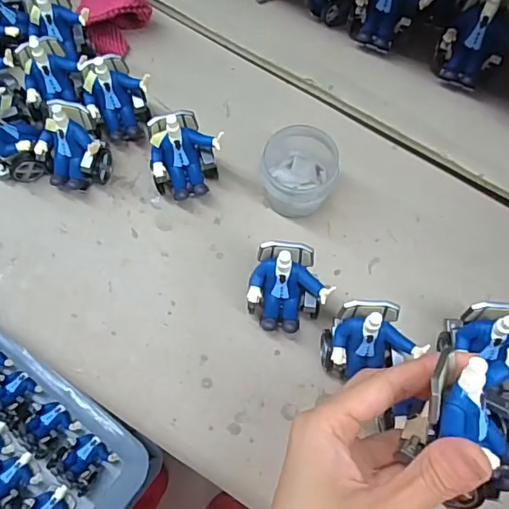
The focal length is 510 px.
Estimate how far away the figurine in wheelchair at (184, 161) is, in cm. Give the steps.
Edge pixels: (184, 110), (184, 200)
Real span ~ 6.5 cm
Span in the image = 200 - 110 = 90 px
Distance from the camera = focal length * real span / span in the image = 510 * 6.5 / 90 = 36.8 cm
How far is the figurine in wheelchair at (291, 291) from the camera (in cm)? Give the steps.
Edge pixels: (290, 243), (290, 333)
Real span ~ 5.9 cm
Span in the image = 333 - 243 = 90 px
Distance from the camera = focal length * real span / span in the image = 510 * 5.9 / 90 = 33.4 cm
